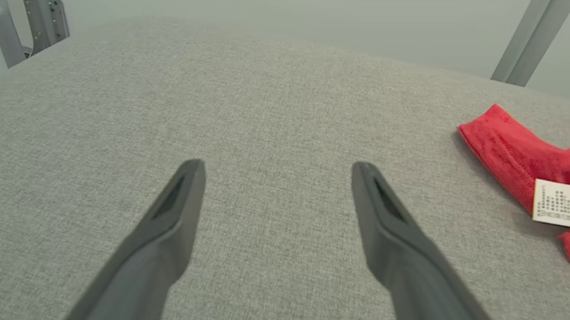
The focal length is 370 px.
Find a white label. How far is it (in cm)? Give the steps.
Location: (559, 197)
Endpoints: (558, 224), (564, 184)
Size in the image = √((564 − 558)² + (224 − 184)²) = 40 px
Physical size ≈ 2.5 cm
Depth = focal length × physical size ÷ size in the image = 370 × 2.5 ÷ 40 = 23.1 cm
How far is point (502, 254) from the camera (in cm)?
21.3
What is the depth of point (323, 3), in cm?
70.7
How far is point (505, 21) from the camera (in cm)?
65.2
